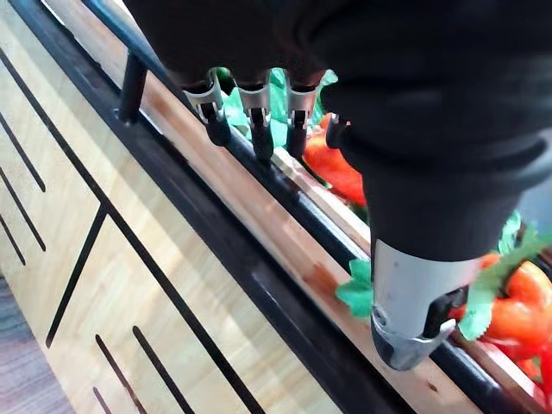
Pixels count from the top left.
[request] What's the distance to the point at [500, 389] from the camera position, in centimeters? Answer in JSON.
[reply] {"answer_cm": 11.0}
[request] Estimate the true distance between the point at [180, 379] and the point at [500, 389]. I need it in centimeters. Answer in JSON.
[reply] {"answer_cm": 23.9}
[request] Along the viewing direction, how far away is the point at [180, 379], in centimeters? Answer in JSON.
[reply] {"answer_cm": 23.7}
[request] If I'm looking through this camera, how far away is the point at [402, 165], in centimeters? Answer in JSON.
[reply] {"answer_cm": 5.4}
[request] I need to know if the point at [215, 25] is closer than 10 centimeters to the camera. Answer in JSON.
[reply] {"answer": true}
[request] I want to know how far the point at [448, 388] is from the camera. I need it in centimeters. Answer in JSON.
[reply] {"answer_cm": 11.8}
